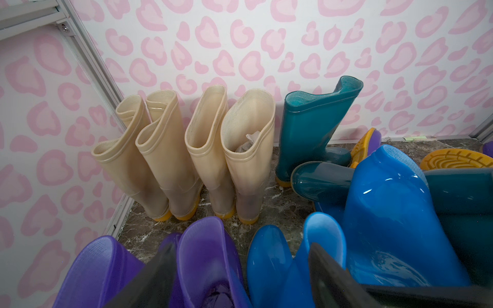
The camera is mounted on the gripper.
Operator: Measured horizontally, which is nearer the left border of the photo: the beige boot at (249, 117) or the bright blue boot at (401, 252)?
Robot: the beige boot
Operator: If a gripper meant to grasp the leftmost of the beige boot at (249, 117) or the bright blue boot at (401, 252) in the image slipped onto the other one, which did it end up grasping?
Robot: the bright blue boot
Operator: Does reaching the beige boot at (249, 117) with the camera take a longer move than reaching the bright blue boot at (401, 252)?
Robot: yes
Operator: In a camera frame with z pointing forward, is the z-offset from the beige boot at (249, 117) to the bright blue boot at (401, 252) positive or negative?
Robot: negative
